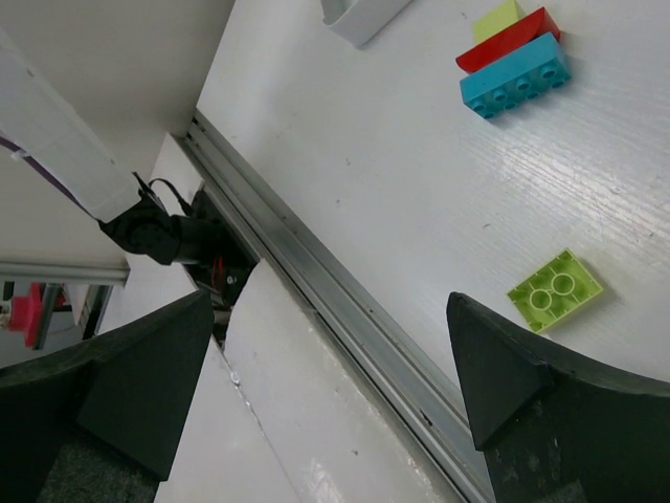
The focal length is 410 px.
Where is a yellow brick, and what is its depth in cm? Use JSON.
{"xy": [496, 19], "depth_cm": 27.9}
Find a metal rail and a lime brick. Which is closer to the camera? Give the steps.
Metal rail: pixel (345, 314), depth ≈ 39.7 cm
Lime brick: pixel (554, 291), depth ≈ 24.3 cm
Compare the depths: 24.3 < 39.7
Closer: lime brick
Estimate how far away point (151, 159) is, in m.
0.75
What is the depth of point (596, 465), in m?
0.06
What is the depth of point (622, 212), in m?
0.24
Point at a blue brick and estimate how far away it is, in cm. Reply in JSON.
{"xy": [515, 75], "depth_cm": 26.5}
